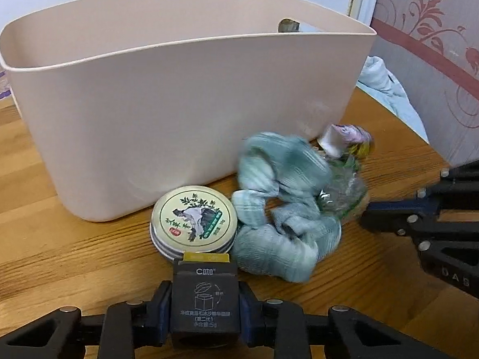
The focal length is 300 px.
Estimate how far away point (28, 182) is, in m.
0.224
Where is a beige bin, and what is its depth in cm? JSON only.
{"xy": [180, 84], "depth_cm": 13.4}
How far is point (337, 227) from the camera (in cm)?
18.1
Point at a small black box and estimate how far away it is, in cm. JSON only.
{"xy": [205, 302], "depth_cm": 13.0}
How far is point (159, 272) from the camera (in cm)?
18.1
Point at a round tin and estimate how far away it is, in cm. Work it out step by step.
Pixel: (192, 223)
Edge pixels: (149, 228), (235, 214)
Size in the image = √((235 − 149)² + (228 − 214)²) = 87 px
True size ≈ 5.3 cm
Distance from the camera = focal length × true size ÷ size in the image = 300 × 5.3 ÷ 87 = 18.3 cm
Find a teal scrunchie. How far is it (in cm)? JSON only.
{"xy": [281, 214], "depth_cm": 18.2}
